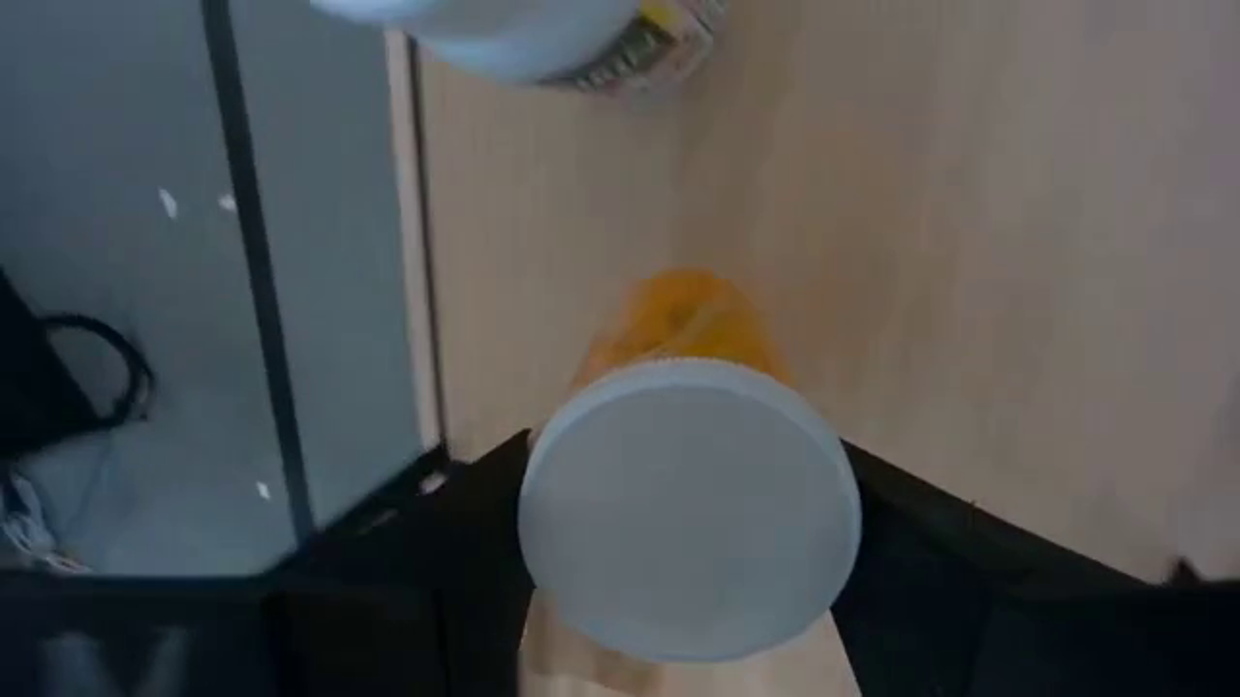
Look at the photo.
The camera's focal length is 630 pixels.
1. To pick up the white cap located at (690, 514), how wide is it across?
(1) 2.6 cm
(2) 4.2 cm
(2) 4.2 cm
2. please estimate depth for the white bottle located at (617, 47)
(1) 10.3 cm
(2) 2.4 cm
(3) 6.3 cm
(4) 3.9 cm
(1) 10.3 cm
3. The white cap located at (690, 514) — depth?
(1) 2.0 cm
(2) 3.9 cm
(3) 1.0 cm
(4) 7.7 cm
(4) 7.7 cm
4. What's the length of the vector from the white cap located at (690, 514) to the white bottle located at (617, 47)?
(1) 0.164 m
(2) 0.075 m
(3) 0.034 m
(2) 0.075 m
